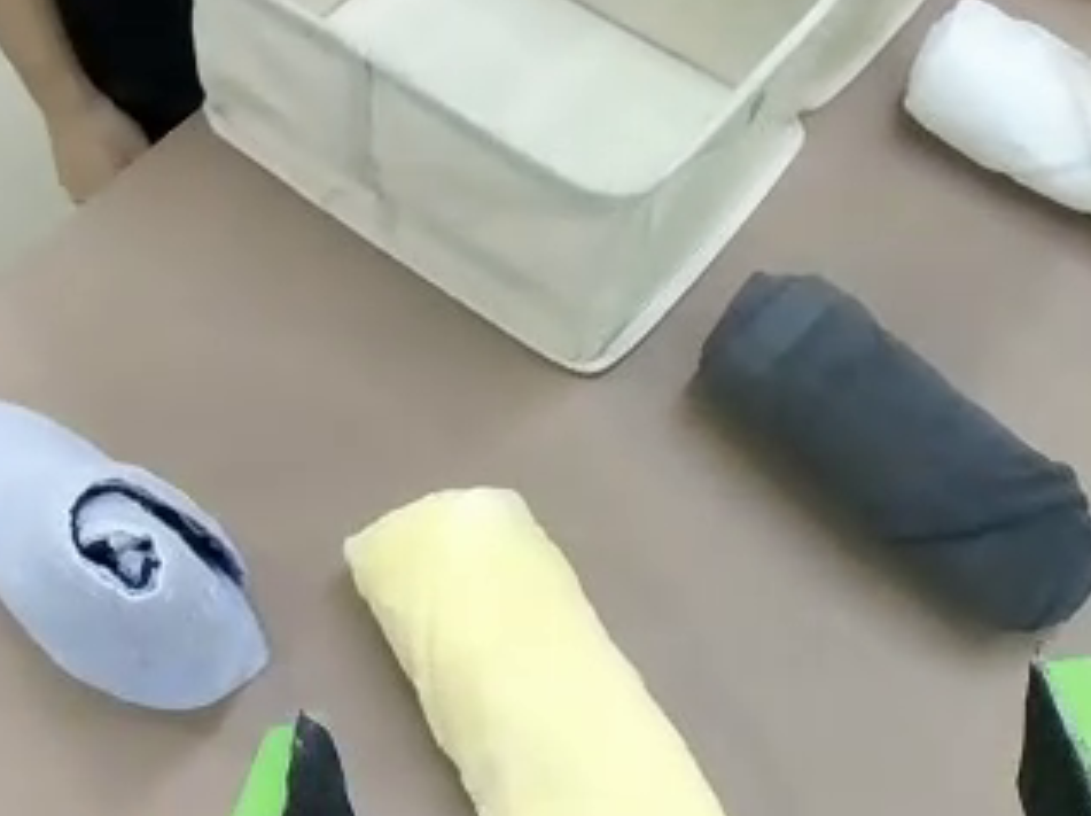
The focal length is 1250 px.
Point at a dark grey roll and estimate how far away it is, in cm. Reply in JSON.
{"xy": [803, 370], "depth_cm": 54.7}
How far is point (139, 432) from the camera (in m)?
0.581
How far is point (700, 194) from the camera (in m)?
0.578
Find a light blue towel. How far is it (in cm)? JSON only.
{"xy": [122, 576], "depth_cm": 36.3}
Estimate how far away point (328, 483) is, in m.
0.575
